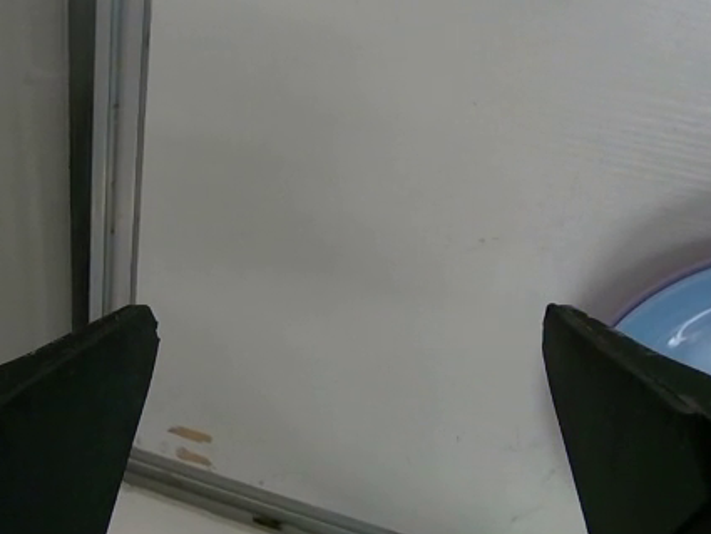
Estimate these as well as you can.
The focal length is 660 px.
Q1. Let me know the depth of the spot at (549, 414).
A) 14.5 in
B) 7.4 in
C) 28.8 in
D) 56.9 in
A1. A) 14.5 in

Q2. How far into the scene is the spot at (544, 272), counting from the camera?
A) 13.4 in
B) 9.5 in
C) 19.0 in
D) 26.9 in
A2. A) 13.4 in

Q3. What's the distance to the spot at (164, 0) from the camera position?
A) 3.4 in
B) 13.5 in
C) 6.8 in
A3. B) 13.5 in

